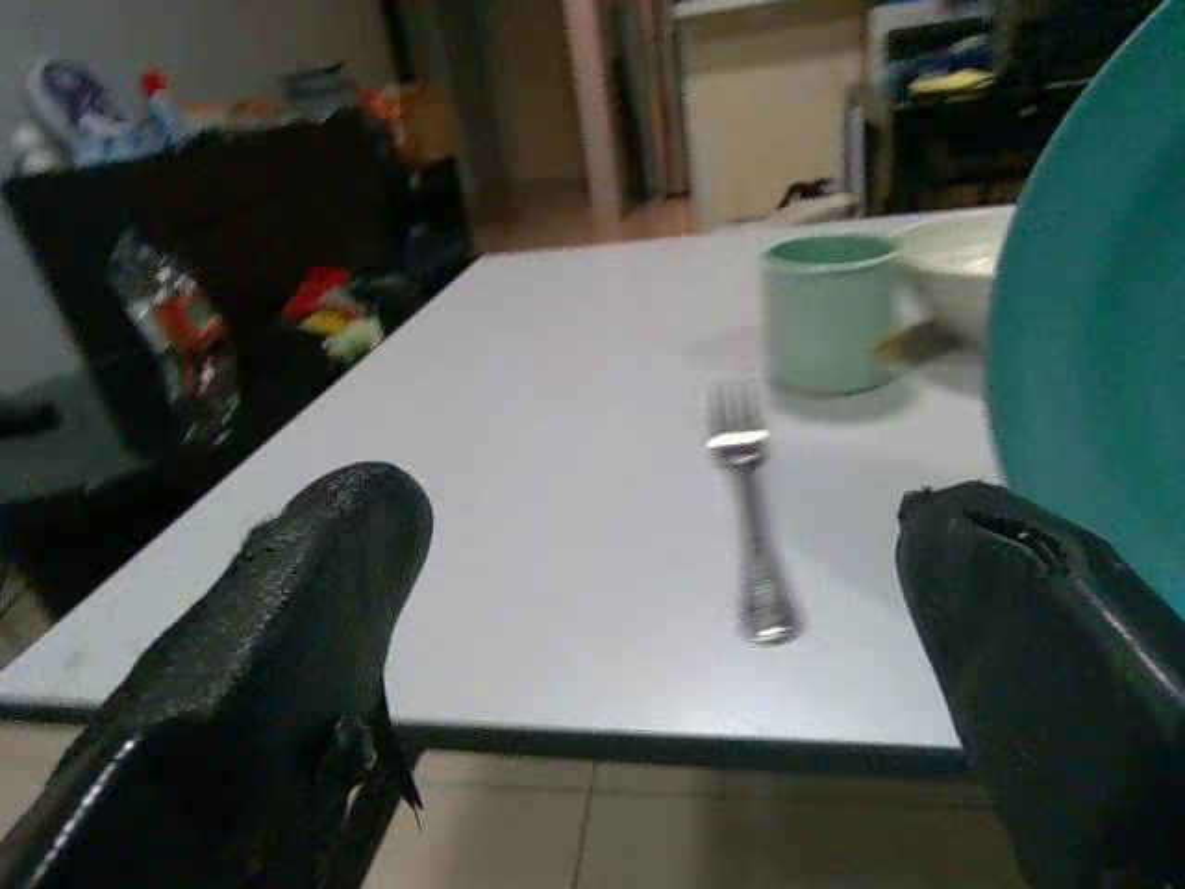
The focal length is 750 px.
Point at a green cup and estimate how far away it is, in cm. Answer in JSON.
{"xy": [828, 282], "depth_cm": 40.7}
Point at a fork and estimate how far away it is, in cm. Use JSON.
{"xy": [737, 436], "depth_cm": 40.0}
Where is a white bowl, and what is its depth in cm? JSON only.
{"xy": [965, 239], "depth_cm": 51.2}
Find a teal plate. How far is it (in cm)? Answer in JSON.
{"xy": [1087, 304], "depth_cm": 19.7}
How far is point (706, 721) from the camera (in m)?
0.242
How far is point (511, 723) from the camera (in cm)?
25.3
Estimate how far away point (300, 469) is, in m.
0.457
